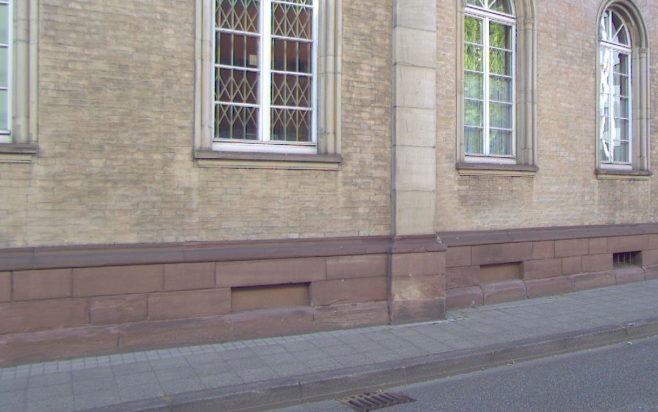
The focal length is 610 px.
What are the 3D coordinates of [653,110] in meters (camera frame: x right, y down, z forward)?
(5.74, -1.61, 10.14)

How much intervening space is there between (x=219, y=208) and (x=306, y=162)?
3.34ft

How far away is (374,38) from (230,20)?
1.58 metres

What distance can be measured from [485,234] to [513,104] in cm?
196

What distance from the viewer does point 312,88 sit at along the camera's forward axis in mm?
6766

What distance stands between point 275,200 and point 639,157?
6916 mm

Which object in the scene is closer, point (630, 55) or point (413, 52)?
point (413, 52)

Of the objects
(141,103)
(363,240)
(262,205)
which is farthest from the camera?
(363,240)

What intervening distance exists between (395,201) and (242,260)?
1.81 meters

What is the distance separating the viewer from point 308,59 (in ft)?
22.1

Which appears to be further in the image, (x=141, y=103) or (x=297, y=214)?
(x=297, y=214)

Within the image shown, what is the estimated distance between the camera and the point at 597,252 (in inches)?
364

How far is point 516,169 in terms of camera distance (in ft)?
27.4

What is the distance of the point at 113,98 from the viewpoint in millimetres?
5837

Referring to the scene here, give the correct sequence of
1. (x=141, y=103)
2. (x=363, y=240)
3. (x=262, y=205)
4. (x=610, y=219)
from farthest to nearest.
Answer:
(x=610, y=219) > (x=363, y=240) > (x=262, y=205) > (x=141, y=103)

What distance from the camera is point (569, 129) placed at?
896cm

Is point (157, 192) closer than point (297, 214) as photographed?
Yes

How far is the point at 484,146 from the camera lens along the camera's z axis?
828 centimetres

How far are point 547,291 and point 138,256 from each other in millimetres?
5604

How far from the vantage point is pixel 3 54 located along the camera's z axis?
5.67 m

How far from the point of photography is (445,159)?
764 centimetres

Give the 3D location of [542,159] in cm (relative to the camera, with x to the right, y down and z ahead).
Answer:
(315, -65, 865)

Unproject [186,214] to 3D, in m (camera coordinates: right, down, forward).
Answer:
(-1.37, 0.07, 6.12)
